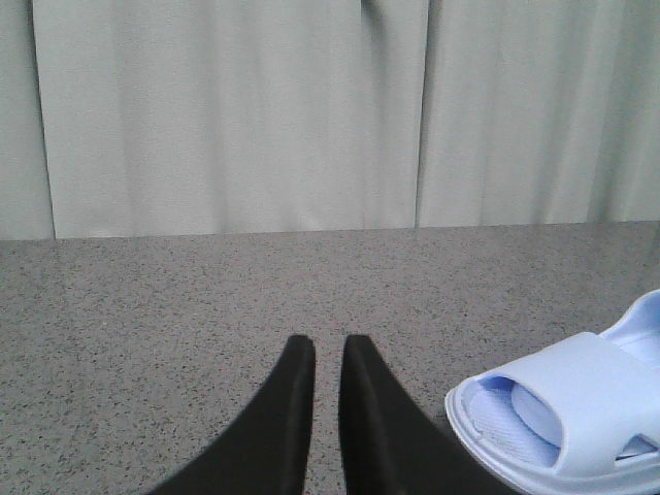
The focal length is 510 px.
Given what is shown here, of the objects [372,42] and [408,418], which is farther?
[372,42]

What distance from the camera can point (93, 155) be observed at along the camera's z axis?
54.9cm

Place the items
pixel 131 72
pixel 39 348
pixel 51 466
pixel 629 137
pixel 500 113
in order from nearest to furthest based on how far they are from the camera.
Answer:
1. pixel 51 466
2. pixel 39 348
3. pixel 131 72
4. pixel 500 113
5. pixel 629 137

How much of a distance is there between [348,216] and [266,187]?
0.109 m

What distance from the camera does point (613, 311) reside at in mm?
489

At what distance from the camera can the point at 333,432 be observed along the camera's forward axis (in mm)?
324

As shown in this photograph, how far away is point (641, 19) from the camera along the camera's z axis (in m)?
0.656

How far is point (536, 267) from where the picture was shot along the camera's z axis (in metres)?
0.573

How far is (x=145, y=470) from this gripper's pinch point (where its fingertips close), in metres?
0.228

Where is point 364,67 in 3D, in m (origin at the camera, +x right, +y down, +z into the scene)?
(0.039, -0.184, 0.588)

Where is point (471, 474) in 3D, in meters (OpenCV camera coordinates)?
(0.018, 0.032, 0.066)

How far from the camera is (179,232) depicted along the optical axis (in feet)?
1.996

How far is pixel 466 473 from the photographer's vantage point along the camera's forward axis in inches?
2.62

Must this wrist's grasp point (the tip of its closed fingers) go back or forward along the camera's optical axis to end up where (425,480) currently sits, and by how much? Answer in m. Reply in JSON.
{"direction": "back", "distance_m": 0.052}

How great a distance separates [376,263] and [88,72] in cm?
35.6

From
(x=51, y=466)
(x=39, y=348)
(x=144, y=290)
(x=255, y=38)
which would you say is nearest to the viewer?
(x=51, y=466)

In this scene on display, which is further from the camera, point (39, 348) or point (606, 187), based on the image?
point (606, 187)

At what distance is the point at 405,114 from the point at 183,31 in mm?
265

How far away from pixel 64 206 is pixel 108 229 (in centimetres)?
5.1

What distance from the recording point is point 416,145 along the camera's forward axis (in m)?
0.630

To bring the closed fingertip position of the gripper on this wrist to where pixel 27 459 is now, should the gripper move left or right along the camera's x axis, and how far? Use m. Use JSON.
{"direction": "left", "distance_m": 0.173}

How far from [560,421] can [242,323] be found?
25.7 cm

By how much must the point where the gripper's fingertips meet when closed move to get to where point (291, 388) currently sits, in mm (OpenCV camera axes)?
(-6, -6, -29)

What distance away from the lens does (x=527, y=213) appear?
2.352ft

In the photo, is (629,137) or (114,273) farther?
(629,137)

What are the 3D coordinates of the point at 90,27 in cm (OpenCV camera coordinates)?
(-23.4, -19.4, 49.9)

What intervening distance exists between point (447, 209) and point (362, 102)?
0.185 m
